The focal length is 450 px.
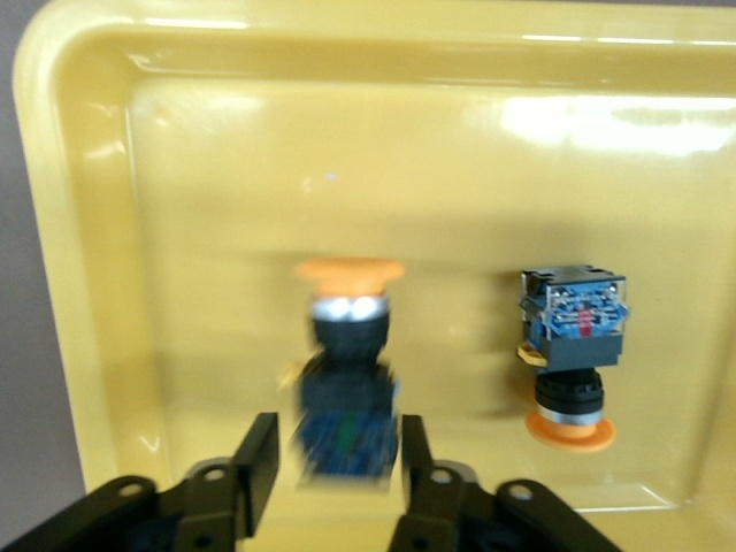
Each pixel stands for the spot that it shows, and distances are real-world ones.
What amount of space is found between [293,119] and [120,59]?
65mm

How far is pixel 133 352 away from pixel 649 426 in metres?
0.259

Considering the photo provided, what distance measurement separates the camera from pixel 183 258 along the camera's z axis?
7.69 inches

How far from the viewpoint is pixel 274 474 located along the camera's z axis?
155 mm

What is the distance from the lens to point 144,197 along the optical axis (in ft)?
0.614

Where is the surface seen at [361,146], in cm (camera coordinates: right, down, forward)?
(-0.4, -5.6, 18.8)

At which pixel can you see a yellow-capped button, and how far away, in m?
[345, 381], 0.164 m

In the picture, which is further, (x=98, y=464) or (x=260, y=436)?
(x=98, y=464)

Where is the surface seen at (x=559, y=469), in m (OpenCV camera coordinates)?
(0.102, 0.103, 0.238)

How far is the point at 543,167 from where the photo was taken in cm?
19.6

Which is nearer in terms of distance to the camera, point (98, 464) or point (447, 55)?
point (447, 55)

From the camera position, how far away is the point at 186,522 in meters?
0.092

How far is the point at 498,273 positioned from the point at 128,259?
0.163m

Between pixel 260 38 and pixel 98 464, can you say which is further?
pixel 98 464

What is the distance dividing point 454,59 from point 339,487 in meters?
0.209

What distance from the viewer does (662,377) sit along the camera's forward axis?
22.7 cm

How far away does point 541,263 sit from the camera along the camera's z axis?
0.207m

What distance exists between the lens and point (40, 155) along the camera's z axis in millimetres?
155
